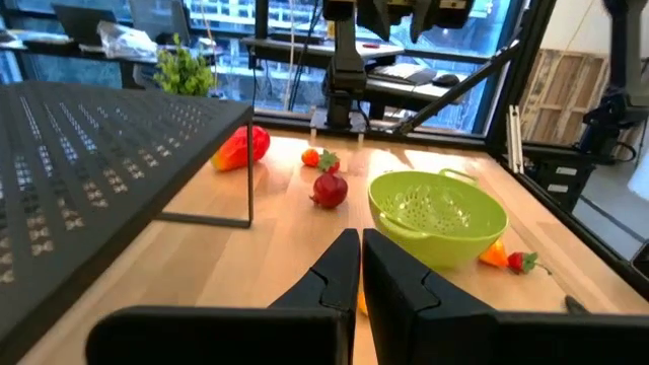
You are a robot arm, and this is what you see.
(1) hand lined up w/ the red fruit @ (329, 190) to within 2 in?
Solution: No
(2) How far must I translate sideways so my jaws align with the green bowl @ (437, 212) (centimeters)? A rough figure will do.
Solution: 12 cm to the right.
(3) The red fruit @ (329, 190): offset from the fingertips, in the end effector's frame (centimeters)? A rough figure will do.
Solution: 1 cm to the left, 10 cm down, 32 cm forward.
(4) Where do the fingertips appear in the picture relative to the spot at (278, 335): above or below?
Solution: Above.
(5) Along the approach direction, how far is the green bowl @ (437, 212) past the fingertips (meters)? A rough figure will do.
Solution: Approx. 0.27 m.
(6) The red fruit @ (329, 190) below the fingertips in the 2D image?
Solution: No.
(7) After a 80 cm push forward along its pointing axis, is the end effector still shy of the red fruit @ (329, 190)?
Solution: No
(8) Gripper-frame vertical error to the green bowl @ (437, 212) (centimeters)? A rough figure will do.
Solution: 11 cm down.
